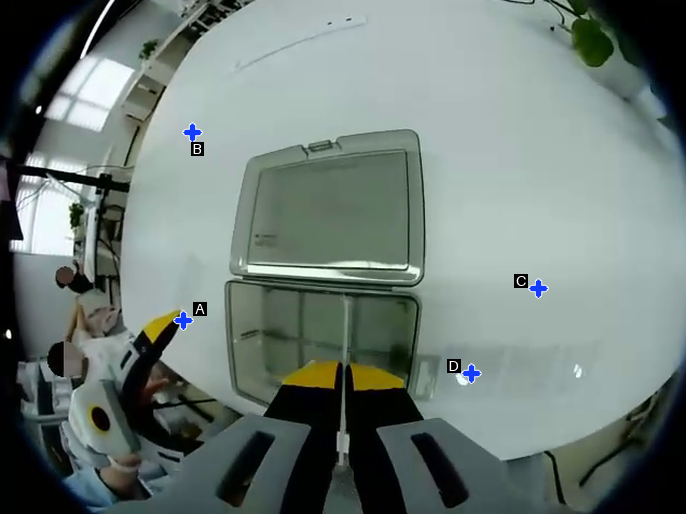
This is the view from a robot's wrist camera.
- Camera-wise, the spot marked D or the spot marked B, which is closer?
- The spot marked D.
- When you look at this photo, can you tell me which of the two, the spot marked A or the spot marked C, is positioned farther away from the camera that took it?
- The spot marked A.
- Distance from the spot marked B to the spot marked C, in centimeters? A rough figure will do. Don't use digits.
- Fifty-four centimetres.
